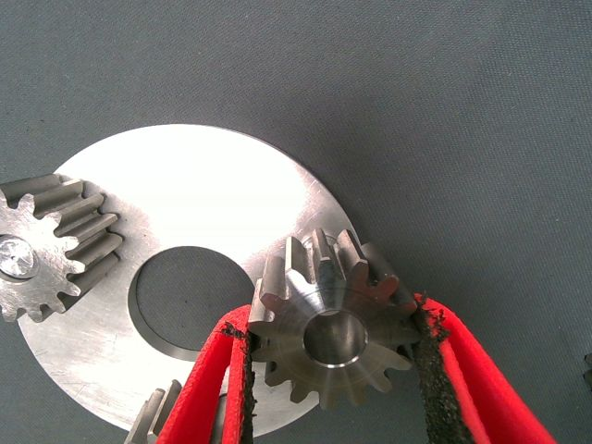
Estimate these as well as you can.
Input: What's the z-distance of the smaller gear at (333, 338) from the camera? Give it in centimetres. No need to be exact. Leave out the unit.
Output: 9
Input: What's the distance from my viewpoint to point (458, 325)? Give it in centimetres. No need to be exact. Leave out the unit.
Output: 8
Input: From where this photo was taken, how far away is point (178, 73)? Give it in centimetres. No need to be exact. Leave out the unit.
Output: 12
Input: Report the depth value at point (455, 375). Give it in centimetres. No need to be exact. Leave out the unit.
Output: 7
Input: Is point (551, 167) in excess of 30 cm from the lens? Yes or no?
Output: No
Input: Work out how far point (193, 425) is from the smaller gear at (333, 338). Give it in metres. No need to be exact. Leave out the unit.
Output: 0.04
